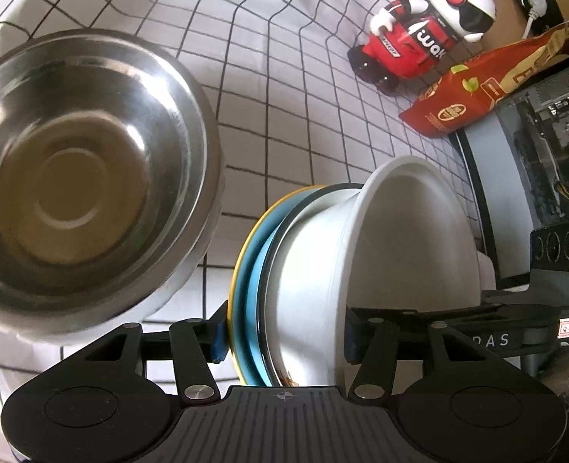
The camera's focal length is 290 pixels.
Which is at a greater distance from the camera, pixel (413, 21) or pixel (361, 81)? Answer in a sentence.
In terms of distance to the camera, between pixel (413, 21) and pixel (361, 81) the larger belongs to pixel (361, 81).

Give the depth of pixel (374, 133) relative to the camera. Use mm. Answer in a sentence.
The camera's distance to pixel (374, 133) comes out to 346 mm.

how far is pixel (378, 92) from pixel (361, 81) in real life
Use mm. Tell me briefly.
Straight-line distance, pixel (361, 81) to pixel (378, 92): 36 mm.

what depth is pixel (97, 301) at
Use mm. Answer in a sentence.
In this image, the depth of pixel (97, 301) is roughly 99 mm.

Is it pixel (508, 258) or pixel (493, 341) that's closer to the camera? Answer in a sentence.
Checking pixel (508, 258) against pixel (493, 341), the one with less depth is pixel (493, 341).

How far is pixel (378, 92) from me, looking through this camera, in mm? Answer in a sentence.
The camera sees pixel (378, 92) at a depth of 390 mm.

